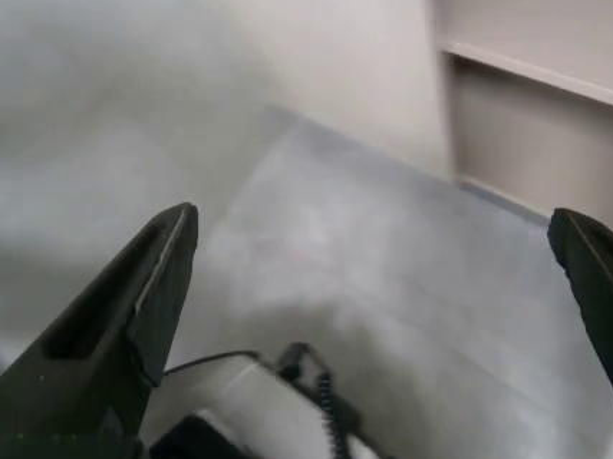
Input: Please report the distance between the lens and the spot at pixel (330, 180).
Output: 999 millimetres
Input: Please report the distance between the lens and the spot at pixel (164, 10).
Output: 731 millimetres
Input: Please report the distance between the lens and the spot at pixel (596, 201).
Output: 657 millimetres
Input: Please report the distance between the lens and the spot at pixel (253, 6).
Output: 661 millimetres
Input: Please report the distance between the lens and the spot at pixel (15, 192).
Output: 708 millimetres
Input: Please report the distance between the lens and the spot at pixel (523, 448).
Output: 693 millimetres
